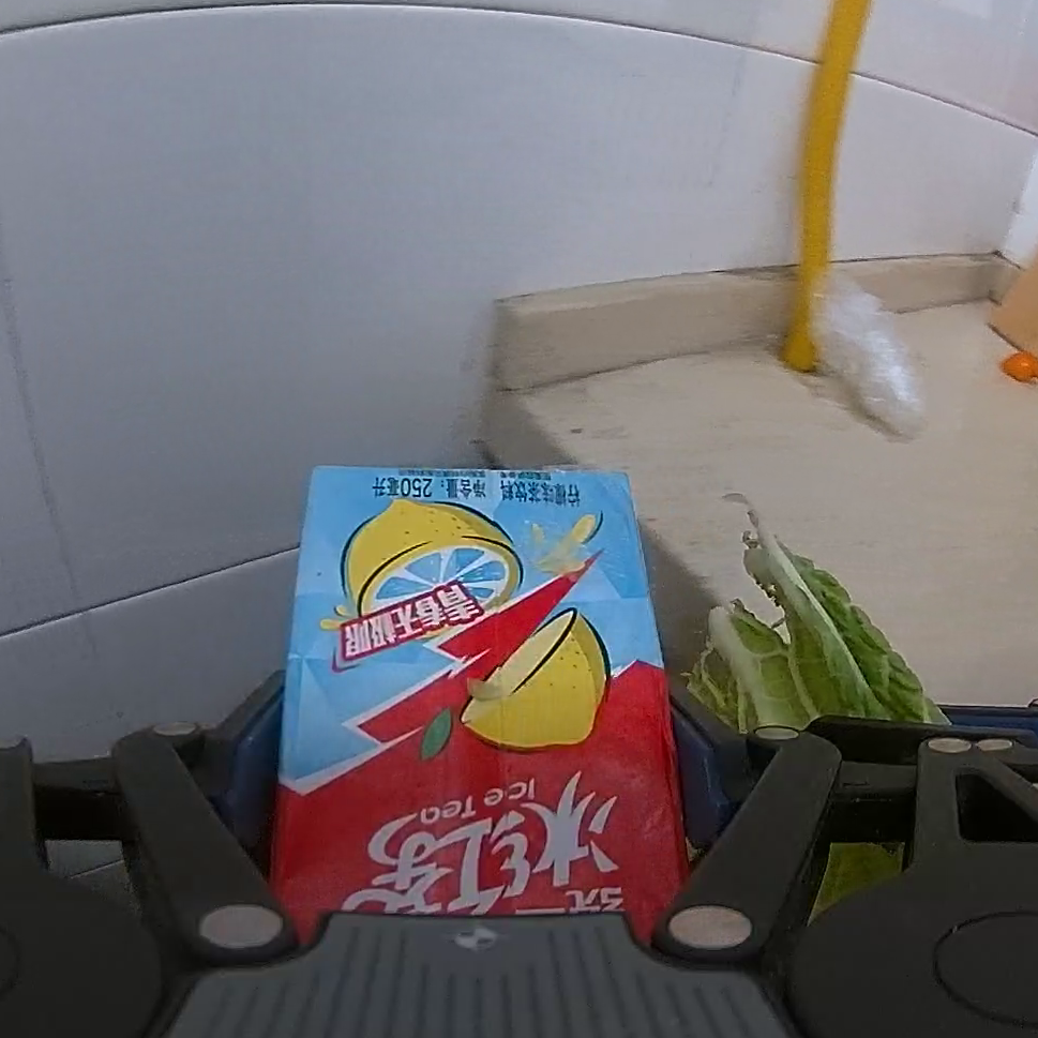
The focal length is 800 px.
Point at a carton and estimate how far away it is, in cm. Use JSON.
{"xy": [468, 673], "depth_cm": 12.8}
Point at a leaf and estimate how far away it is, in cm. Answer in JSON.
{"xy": [822, 641], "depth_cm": 16.6}
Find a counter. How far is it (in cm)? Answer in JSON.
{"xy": [843, 469], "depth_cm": 35.5}
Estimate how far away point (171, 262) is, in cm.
25.5
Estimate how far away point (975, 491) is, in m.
0.36
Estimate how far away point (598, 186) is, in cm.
33.2
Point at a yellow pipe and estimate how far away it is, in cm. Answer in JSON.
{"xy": [843, 84], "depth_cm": 34.5}
